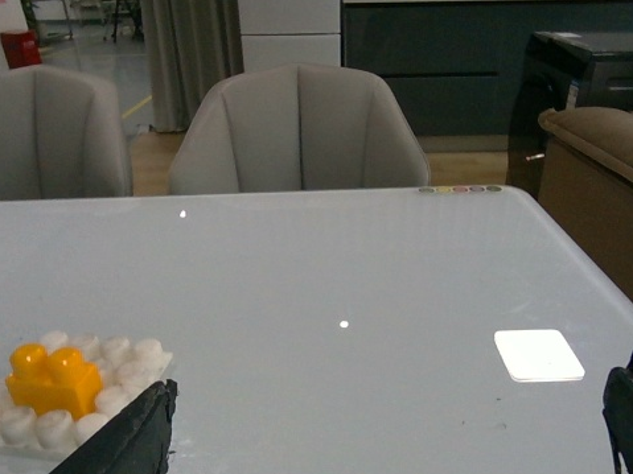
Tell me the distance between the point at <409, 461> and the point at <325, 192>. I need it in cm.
about 56.4 centimetres

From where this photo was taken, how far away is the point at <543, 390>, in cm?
about 46.5 centimetres

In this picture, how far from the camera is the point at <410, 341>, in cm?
about 53.5 centimetres

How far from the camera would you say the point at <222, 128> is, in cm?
about 100.2 centimetres

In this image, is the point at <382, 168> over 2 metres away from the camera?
no

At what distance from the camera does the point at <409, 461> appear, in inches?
about 15.7 inches

